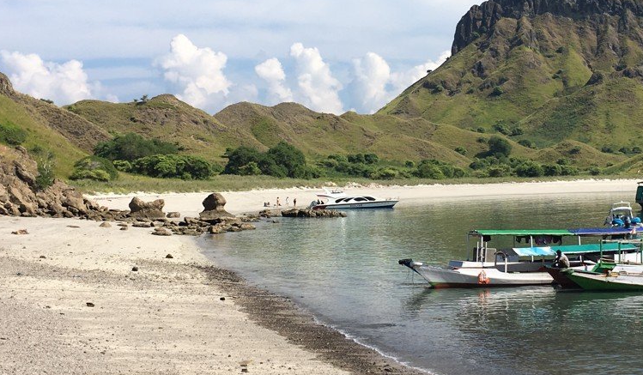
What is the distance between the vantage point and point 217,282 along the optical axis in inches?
1565

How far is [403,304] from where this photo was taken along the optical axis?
36799mm

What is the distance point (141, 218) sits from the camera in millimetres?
78124

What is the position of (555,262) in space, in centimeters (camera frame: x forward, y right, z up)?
(4258, 1374, -440)

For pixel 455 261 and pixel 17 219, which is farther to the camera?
pixel 17 219

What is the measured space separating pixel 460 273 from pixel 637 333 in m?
14.4

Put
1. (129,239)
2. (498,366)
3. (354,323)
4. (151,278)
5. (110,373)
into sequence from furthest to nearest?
(129,239) > (151,278) > (354,323) > (498,366) > (110,373)

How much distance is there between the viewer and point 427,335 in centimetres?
2925

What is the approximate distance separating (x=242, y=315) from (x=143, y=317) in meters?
4.23

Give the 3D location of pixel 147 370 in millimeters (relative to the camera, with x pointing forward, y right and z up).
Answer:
(20232, -4507, -4788)

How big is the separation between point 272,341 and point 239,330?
183 cm

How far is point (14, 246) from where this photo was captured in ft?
154

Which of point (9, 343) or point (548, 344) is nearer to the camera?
point (9, 343)

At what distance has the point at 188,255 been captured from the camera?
170 ft

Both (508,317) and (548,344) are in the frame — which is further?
(508,317)

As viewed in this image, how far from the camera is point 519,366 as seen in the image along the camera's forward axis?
23764 mm

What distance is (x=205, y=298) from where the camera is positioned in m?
34.2

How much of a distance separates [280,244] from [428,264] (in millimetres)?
22553

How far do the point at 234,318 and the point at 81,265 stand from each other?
14841 millimetres

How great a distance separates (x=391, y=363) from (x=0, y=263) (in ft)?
78.5

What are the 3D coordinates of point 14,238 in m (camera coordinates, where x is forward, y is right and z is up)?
(50.79, -19.69, -3.26)

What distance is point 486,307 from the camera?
1432 inches

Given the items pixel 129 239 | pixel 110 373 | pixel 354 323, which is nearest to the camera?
pixel 110 373
